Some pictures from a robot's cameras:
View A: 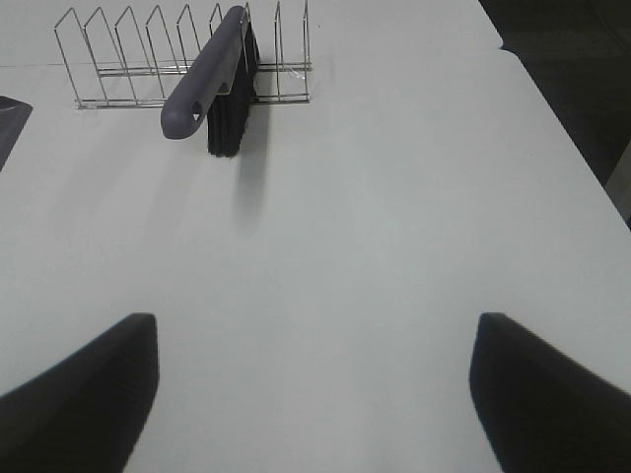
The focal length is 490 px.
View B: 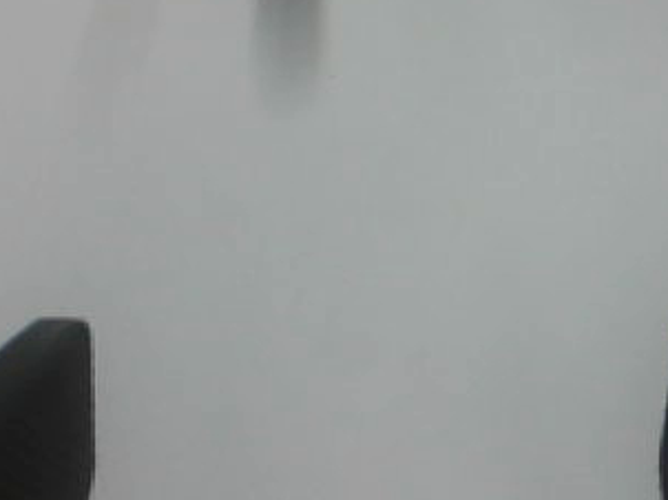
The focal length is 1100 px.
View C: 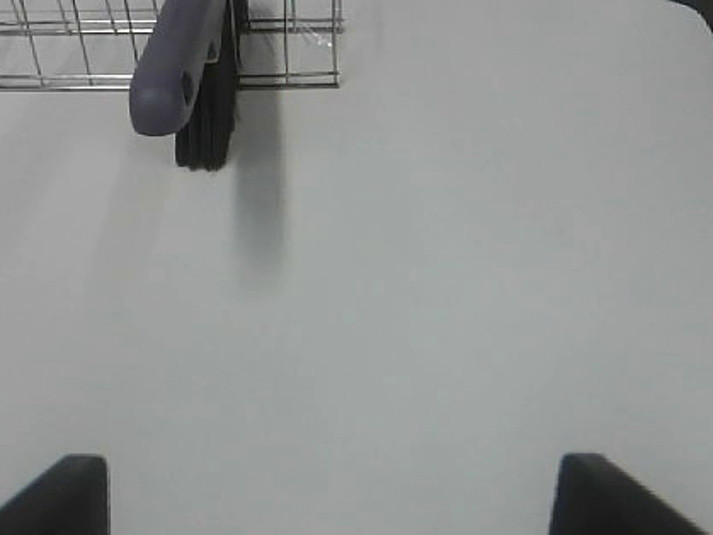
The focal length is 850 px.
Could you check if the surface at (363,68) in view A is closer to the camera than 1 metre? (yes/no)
Yes

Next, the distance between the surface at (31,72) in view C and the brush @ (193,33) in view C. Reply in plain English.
About 0.262 metres, straight-line.

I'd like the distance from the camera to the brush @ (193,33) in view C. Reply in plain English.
Looks like 0.451 metres.

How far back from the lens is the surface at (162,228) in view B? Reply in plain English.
It's about 0.453 metres away.

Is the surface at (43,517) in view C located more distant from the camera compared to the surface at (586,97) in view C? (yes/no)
No

